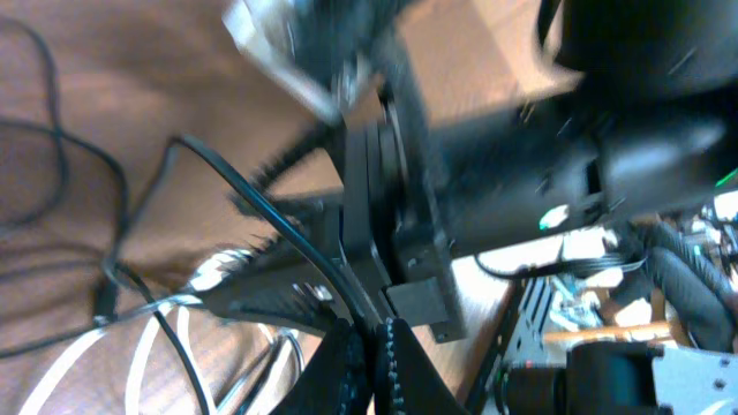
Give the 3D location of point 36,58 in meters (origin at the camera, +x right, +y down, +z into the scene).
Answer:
(-0.207, -0.093, 0.229)

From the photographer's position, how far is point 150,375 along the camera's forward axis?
0.220 metres

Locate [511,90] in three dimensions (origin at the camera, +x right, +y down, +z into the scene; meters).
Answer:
(0.273, -0.231, 0.732)

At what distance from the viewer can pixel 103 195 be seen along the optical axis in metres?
0.231

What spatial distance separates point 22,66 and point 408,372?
29.1 centimetres

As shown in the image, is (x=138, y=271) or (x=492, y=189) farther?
(x=138, y=271)

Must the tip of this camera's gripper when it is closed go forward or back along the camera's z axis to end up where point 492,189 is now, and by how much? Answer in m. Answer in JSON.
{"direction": "forward", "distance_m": 0.029}

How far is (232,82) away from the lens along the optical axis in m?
0.318

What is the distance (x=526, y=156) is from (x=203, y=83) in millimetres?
270

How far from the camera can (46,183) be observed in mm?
214

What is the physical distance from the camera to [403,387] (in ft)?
0.204

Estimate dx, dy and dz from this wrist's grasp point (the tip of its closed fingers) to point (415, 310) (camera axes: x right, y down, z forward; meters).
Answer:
(0.016, 0.001, 0.031)

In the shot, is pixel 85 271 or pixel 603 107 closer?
pixel 603 107

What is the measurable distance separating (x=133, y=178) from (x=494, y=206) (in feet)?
0.762

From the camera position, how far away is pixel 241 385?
25.1cm

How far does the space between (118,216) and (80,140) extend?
2.08 inches

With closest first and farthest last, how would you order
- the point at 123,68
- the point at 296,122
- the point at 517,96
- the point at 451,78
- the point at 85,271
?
the point at 85,271
the point at 123,68
the point at 296,122
the point at 451,78
the point at 517,96

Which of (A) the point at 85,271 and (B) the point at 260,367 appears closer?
(A) the point at 85,271

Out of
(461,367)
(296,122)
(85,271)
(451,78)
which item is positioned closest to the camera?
(85,271)

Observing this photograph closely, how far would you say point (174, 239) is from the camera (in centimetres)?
25.1

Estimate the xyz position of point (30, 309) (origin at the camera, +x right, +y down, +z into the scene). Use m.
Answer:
(-0.179, 0.053, 0.194)

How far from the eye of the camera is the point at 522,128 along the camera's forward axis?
4.92 inches

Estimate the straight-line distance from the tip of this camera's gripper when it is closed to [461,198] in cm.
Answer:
5.8

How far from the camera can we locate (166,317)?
0.234 metres

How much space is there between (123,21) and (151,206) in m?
0.143

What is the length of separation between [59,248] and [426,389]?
0.780 ft

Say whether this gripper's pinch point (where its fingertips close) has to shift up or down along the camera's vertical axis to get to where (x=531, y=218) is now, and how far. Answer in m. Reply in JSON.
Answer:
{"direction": "up", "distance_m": 0.030}
